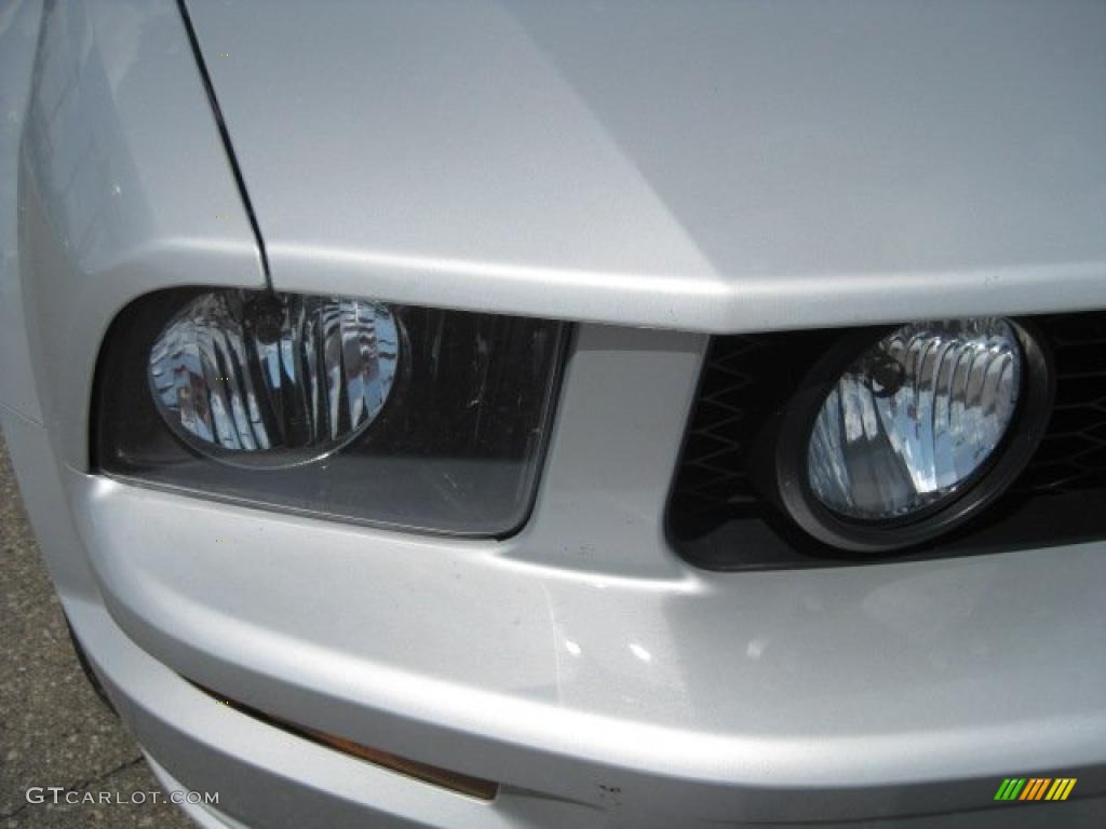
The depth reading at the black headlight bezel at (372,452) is 115.9 cm.
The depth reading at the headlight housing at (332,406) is 114.9 cm.
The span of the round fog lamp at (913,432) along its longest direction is 17.7 cm.
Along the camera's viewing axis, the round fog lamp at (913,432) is 114.1 cm out.
